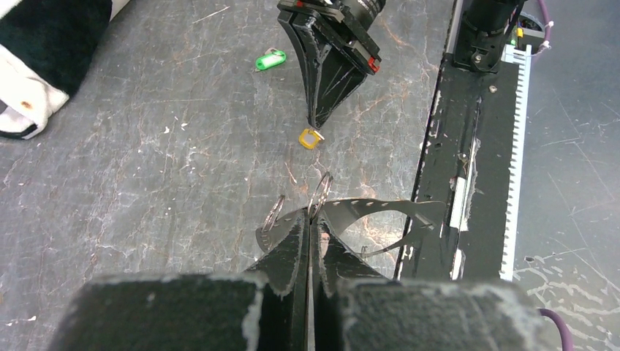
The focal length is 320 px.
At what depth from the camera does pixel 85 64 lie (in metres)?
0.468

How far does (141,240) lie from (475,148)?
448 mm

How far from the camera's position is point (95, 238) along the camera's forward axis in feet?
1.269

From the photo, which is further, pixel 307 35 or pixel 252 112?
pixel 252 112

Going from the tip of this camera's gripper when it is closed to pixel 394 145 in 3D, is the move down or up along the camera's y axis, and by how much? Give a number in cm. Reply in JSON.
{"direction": "up", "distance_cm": 6.1}

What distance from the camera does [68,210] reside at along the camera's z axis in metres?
0.401

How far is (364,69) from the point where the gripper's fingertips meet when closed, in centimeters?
22.9

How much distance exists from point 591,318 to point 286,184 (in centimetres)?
37.6

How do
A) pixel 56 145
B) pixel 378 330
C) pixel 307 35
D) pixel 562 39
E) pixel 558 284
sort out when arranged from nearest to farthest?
pixel 378 330 → pixel 307 35 → pixel 558 284 → pixel 56 145 → pixel 562 39

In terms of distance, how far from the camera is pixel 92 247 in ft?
1.256

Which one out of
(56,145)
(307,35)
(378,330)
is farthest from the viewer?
(56,145)

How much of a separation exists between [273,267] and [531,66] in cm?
56.4

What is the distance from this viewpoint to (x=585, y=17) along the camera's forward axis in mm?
521

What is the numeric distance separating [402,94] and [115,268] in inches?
17.43

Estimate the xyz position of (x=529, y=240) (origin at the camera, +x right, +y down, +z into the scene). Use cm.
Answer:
(25.9, 7.8, 37.8)

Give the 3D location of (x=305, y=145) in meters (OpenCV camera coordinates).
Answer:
(-0.013, -0.041, 0.420)

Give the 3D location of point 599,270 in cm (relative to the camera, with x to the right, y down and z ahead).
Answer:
(33.1, 10.9, 36.4)

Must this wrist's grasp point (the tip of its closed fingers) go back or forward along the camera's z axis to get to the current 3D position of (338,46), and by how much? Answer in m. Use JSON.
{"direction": "forward", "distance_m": 0.148}

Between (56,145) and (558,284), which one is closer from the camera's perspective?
(558,284)

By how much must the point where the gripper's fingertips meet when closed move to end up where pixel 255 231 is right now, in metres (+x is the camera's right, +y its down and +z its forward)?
(-0.071, 0.049, 0.240)

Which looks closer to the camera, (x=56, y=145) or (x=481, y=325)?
(x=481, y=325)

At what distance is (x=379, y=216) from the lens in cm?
39.5

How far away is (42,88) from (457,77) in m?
0.590

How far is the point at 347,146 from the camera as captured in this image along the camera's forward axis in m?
0.434

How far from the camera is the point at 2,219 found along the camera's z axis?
397 mm

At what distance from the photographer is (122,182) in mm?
416

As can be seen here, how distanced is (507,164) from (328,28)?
302 mm
